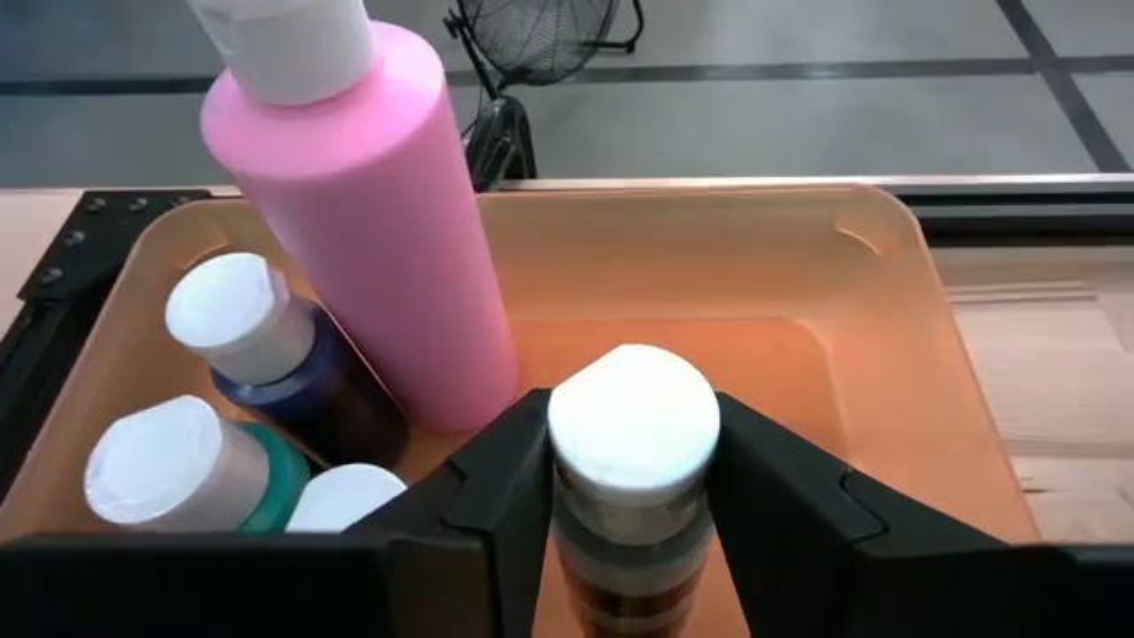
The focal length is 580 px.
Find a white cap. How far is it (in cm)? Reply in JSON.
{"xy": [238, 319], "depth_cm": 13.1}
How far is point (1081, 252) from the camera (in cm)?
24.9
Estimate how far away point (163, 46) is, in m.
1.868
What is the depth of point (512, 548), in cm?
7.2
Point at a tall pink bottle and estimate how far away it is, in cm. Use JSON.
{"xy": [328, 123], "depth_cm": 10.4}
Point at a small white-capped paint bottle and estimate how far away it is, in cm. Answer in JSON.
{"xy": [631, 410], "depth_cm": 9.1}
